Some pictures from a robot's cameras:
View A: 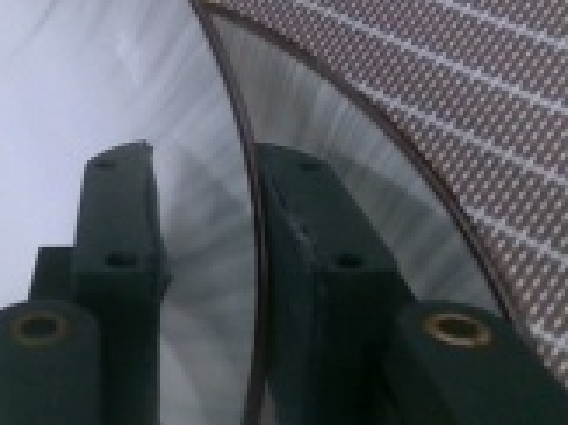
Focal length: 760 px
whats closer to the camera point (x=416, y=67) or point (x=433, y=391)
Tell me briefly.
Of point (x=416, y=67) and point (x=433, y=391), the camera is closer to point (x=433, y=391).
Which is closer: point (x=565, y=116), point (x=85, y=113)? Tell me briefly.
Weighing point (x=565, y=116) against point (x=85, y=113) for camera distance, the nearer is point (x=85, y=113).
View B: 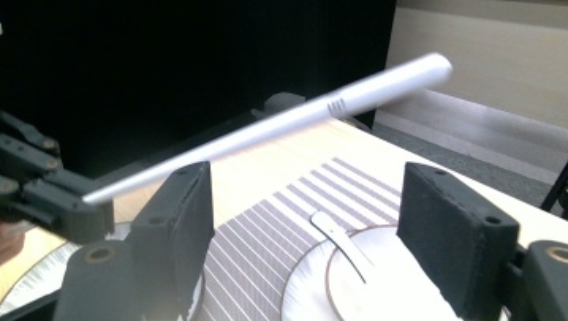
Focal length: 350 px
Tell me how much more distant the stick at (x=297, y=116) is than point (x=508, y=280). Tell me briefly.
Relative to the camera, the stick at (x=297, y=116) is deeper than point (x=508, y=280) by 58 mm.
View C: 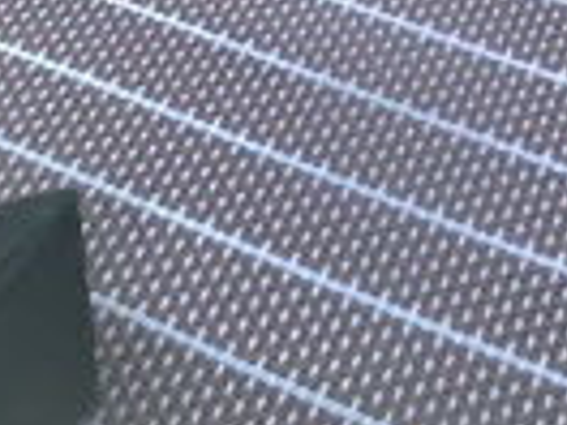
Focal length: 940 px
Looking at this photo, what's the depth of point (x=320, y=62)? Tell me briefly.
The estimated depth of point (x=320, y=62) from the camera is 123 mm.
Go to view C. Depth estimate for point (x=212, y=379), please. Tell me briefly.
The range from the camera to point (x=212, y=379) is 104 mm.
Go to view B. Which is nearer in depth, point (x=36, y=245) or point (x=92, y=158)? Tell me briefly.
Of point (x=36, y=245) and point (x=92, y=158), the lower depth value goes to point (x=36, y=245).
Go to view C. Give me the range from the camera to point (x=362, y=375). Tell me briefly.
The camera is separated from point (x=362, y=375) by 103 mm.
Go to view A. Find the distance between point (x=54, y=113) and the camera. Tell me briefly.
Point (x=54, y=113) is at a depth of 130 mm.
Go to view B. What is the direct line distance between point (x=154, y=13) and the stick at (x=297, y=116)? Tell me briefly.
The estimated distance from the stick at (x=297, y=116) to point (x=154, y=13) is 1279 mm.
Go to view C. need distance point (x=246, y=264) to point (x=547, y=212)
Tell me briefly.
Point (x=246, y=264) and point (x=547, y=212) are 37 mm apart.
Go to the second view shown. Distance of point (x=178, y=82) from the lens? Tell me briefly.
The range from the camera to point (x=178, y=82) is 1397 mm.
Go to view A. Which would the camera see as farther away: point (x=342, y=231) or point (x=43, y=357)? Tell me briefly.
Between point (x=342, y=231) and point (x=43, y=357), the greater distance from the camera belongs to point (x=342, y=231).
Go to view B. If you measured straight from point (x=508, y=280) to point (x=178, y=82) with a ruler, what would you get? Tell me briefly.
distance from point (x=508, y=280) to point (x=178, y=82) is roughly 1453 mm
